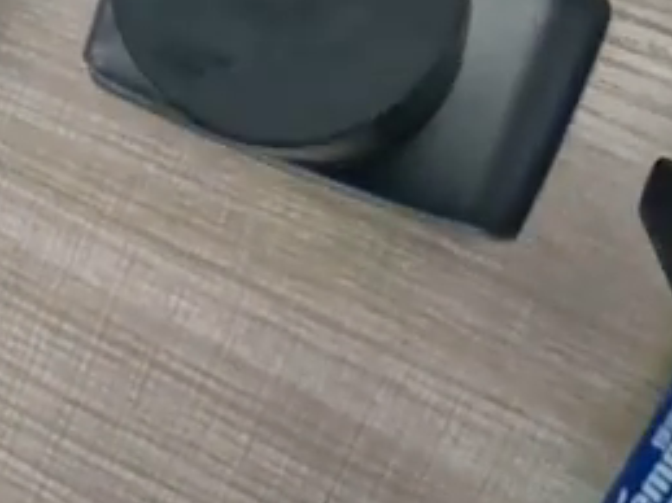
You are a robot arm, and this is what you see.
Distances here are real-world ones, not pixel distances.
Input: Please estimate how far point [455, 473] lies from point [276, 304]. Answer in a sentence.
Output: They're about 59mm apart.
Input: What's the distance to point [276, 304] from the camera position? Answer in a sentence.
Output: I'd estimate 211mm.
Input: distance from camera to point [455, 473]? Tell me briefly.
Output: 210mm or so.
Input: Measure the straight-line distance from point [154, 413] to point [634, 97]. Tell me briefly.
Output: About 139mm, straight-line.
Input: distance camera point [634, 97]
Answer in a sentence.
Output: Its depth is about 201mm.
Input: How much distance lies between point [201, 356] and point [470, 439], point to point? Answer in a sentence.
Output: It's about 69mm.
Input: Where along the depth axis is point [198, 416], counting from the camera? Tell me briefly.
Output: 215mm.
